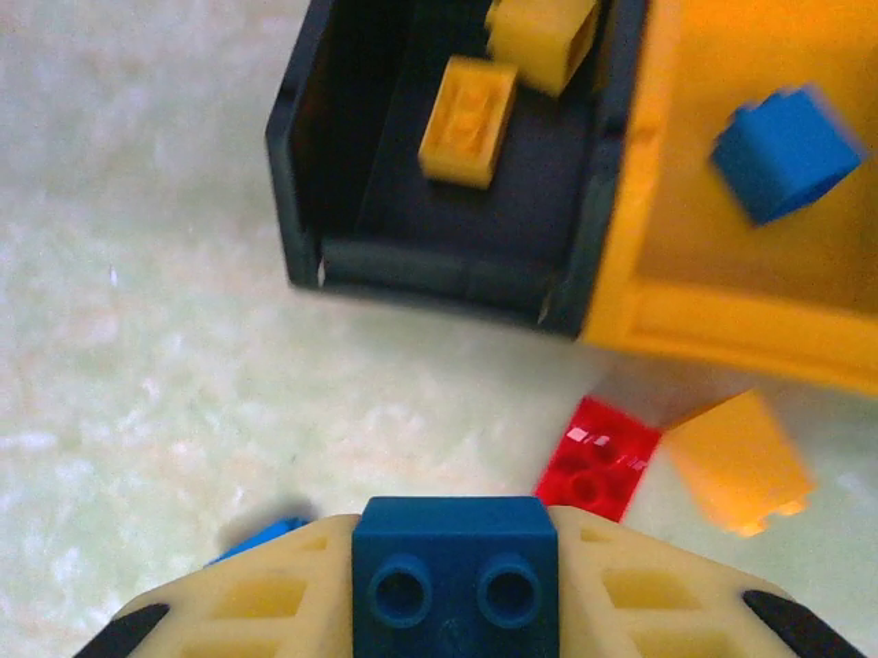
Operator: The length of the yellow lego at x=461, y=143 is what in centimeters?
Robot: roughly 5.5 centimeters
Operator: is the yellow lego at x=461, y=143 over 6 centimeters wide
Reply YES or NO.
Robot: NO
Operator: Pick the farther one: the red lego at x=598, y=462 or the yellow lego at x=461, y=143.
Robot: the yellow lego
